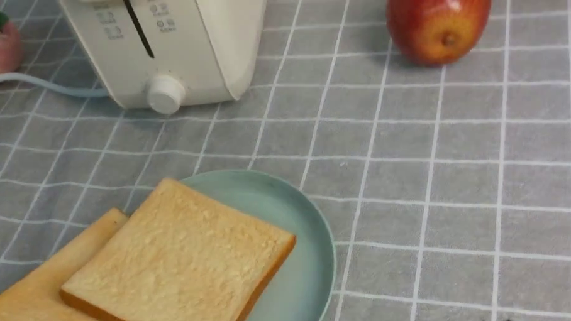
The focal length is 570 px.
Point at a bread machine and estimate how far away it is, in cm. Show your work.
Position in the image: (190, 56)
Edge pixels: (87, 57), (256, 57)
Size in the image = 256 - 87 = 169 px
True size ~ 13.8 cm
Distance = focal length * true size / size in the image = 570 * 13.8 / 169 = 46.5 cm
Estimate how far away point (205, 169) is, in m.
0.48
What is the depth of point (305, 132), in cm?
47.2
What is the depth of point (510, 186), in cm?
39.3
